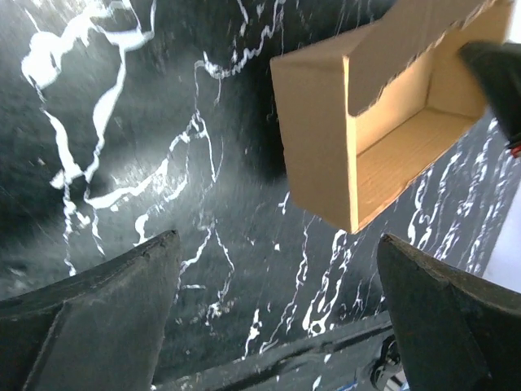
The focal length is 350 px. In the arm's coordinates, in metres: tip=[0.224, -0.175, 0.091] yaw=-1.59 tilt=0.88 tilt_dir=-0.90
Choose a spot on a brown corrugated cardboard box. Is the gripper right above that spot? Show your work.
Brown corrugated cardboard box: pixel (403, 121)
Spot straight below the gripper: (190, 195)
Offset right in the image ≈ 0.189 m
Offset up in the image ≈ 0.026 m
Image right, in the arm's axes = (cos(yaw), sin(yaw)) = (cos(-1.59), sin(-1.59)) = (-0.019, -1.000)
Image up, in the arm's axes = (-sin(yaw), cos(yaw)) = (1.000, -0.019)
Move = offset right × image right + offset up × image up = 0.189 × (-0.019, -1.000) + 0.026 × (1.000, -0.019) = (0.022, -0.189) m
Goal = tip + move = (0.224, -0.175) + (0.022, -0.189) = (0.246, -0.364) m
Length of the move = √(0.022² + (-0.189)²) = 0.190 m
Lined up (within 0.02 m)? 0.190 ≥ 0.02, so no
